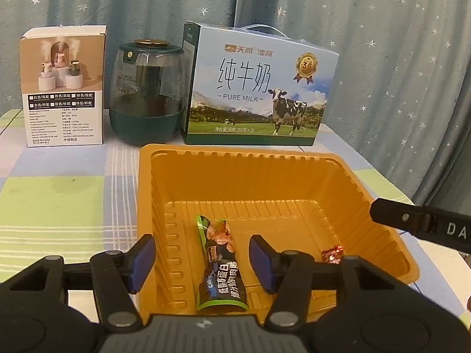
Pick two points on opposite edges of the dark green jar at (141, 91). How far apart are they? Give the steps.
True size ≈ 11.5 cm
Edges: (110, 89), (184, 95)
Size in pixels = √((184 - 110)² + (95 - 89)²) = 74 px
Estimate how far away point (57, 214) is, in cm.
29.0
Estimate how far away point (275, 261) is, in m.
0.100
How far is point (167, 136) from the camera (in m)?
0.449
